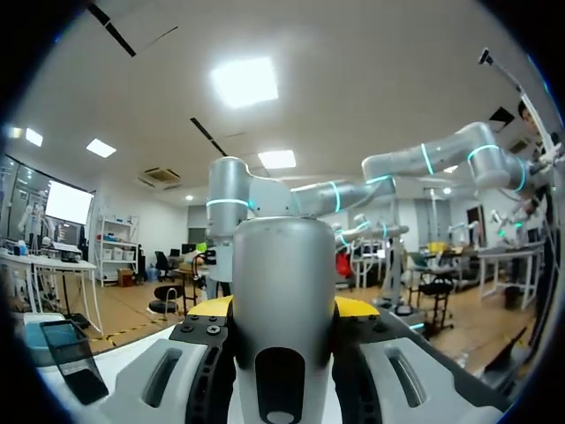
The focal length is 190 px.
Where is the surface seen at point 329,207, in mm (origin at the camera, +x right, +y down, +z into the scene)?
(127, -34, 547)

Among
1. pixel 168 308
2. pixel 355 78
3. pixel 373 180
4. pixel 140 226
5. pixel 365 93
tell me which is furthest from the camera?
pixel 140 226

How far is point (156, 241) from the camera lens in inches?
176.67

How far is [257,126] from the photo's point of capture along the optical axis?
2.342 metres

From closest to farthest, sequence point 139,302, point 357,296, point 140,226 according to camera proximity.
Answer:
point 139,302 < point 357,296 < point 140,226

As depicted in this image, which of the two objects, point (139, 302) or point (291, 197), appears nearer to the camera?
point (291, 197)

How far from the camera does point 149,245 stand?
4220 millimetres

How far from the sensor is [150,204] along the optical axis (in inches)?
169.70

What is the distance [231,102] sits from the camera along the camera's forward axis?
68.23 inches

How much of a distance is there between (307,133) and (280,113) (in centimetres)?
58.4

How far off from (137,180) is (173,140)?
7.606 feet

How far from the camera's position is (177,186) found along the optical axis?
164.41 inches

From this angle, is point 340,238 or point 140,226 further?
point 140,226

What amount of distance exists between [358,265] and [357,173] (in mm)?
2131

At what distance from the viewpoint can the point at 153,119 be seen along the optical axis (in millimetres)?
1800

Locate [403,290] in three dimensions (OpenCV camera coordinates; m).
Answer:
(2.171, 1.330, 2.799)

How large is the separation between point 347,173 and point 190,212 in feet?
15.856

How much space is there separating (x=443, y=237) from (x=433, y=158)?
4.959 meters

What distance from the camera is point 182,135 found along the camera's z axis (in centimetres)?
230.6

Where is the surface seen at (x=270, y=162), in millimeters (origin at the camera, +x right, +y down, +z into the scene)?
(-300, -1037, 3319)

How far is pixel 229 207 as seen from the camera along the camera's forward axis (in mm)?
380

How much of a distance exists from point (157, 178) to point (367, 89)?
449.0 centimetres

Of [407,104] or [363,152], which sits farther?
[363,152]
